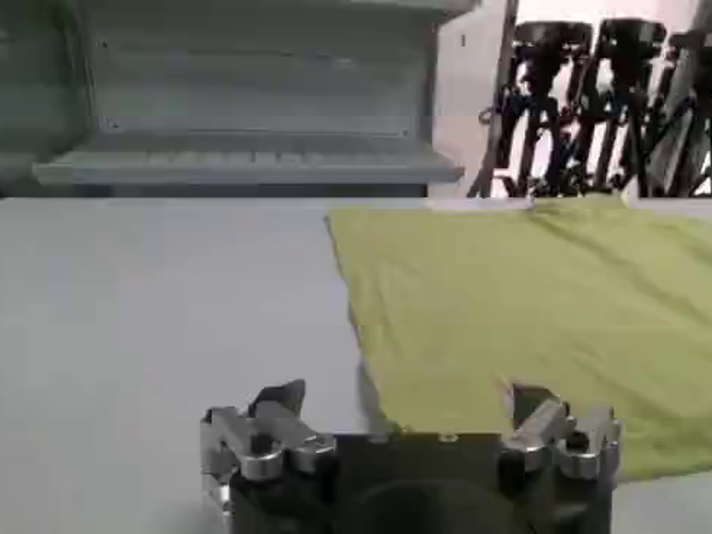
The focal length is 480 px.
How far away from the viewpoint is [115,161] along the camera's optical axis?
40.89 inches

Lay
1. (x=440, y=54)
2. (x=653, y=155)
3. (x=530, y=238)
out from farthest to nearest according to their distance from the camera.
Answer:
1. (x=653, y=155)
2. (x=440, y=54)
3. (x=530, y=238)

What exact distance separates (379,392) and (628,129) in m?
1.461

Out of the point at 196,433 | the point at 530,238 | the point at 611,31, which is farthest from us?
the point at 611,31

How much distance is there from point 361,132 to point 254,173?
0.462 meters

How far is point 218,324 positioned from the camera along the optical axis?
1.135 feet

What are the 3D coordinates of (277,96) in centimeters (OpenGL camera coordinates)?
(-21.3, 46.6, -132.3)

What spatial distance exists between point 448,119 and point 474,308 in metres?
1.170

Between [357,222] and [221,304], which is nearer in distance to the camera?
[221,304]

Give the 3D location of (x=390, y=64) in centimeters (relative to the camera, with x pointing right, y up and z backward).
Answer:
(9.8, 56.3, -133.4)

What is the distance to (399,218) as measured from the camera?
57.4 cm

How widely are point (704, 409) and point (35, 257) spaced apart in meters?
0.529

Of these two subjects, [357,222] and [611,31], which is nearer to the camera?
[357,222]

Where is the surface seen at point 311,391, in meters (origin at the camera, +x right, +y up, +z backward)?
(-0.026, -0.073, -0.282)

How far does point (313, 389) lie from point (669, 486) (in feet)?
0.624

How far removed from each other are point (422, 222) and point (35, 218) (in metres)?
0.430

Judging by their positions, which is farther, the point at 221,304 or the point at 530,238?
the point at 530,238

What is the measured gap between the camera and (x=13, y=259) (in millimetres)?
433

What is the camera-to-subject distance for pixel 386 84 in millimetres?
1355

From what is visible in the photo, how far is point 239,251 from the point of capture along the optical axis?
466 millimetres

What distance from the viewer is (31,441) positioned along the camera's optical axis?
0.786 ft

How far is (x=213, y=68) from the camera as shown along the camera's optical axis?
1273 mm

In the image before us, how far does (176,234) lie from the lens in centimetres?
50.3
